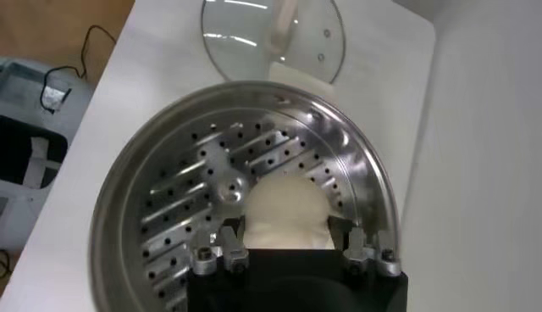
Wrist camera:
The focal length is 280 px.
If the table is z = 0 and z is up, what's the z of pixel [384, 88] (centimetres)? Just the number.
0.0
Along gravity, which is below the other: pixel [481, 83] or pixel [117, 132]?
pixel [117, 132]
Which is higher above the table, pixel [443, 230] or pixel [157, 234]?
pixel [157, 234]
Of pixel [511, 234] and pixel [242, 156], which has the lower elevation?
pixel [242, 156]
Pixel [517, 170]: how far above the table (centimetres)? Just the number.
18.7
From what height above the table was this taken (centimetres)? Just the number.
47.5
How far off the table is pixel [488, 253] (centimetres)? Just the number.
16.2
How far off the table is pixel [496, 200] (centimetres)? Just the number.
16.5
